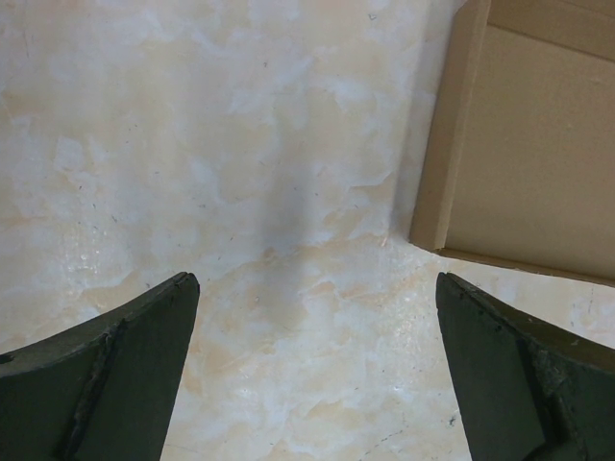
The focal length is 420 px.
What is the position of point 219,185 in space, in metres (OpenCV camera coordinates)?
(-0.046, -0.023, 0.218)

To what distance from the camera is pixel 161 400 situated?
116 mm

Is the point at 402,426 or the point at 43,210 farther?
the point at 402,426

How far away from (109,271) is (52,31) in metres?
0.120

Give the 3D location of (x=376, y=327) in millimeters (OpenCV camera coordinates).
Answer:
(39, 56, 236)

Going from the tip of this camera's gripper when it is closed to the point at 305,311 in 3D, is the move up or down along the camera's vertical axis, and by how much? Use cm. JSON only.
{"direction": "down", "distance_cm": 2.6}

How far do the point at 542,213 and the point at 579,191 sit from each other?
2.8 centimetres

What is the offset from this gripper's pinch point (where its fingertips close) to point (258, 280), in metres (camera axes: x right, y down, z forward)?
(-0.029, 0.008, 0.075)

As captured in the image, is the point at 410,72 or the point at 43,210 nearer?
the point at 43,210

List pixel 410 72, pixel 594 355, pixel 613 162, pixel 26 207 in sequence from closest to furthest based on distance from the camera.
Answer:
pixel 594 355
pixel 26 207
pixel 410 72
pixel 613 162

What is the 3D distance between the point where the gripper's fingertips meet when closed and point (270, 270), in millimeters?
79

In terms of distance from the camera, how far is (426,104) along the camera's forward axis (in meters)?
0.230

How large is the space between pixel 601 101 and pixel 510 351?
227 mm

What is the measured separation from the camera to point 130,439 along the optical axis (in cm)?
9.7

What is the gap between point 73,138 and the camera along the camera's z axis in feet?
0.675

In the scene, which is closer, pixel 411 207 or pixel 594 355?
pixel 594 355

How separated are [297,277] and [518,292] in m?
0.135

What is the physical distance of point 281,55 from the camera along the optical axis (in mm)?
217

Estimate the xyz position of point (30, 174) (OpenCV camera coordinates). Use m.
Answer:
(-0.136, -0.028, 0.204)

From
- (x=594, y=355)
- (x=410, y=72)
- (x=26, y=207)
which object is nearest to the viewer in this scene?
(x=594, y=355)

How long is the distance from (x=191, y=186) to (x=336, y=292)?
9.6 centimetres

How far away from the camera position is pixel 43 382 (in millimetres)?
67

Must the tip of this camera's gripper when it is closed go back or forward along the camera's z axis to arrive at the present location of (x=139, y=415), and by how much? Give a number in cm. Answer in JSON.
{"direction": "back", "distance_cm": 4.7}

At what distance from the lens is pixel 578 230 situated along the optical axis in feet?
0.812

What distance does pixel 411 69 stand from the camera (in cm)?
22.7

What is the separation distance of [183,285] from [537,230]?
0.687 feet

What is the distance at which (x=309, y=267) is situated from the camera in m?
0.228
